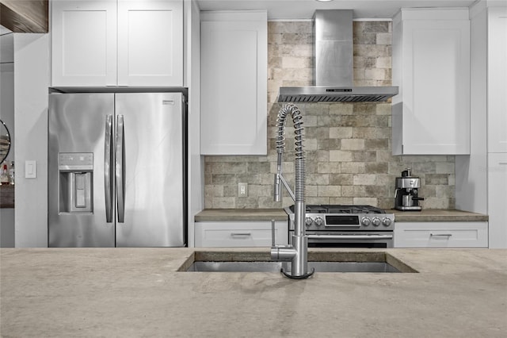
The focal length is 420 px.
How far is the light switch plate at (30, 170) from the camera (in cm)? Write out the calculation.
Endpoints: (30, 160), (30, 178)
Physical size ≈ 13.7 cm
Apparent size = 178 − 160 = 18 px
Depth = focal length × physical size ÷ apparent size = 420 × 13.7 ÷ 18 = 319.7 cm
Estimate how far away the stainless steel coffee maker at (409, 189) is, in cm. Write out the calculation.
Endpoints: (408, 168), (408, 210)
Physical size ≈ 36.1 cm
Apparent size = 210 − 168 = 42 px
Depth = focal length × physical size ÷ apparent size = 420 × 36.1 ÷ 42 = 361.0 cm
